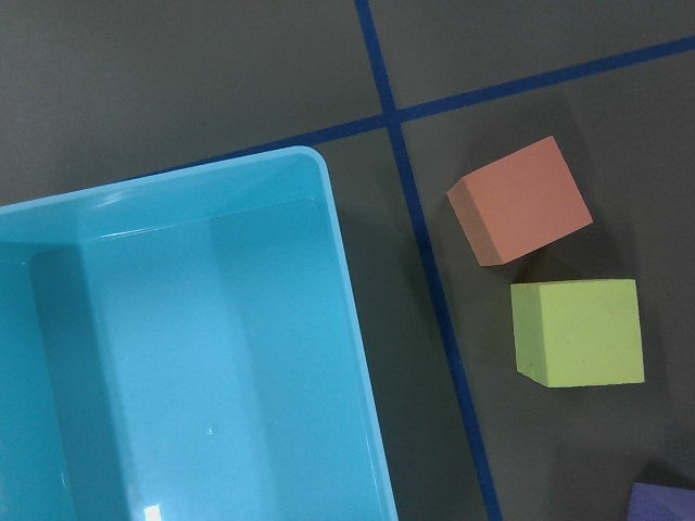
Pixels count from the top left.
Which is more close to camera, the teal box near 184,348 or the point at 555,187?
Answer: point at 555,187
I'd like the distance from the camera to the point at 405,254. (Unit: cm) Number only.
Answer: 37.2
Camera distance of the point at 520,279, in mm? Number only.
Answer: 372
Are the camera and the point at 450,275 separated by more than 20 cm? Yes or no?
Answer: Yes
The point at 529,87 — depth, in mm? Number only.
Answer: 375
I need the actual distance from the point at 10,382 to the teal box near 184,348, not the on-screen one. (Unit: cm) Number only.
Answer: 11.2
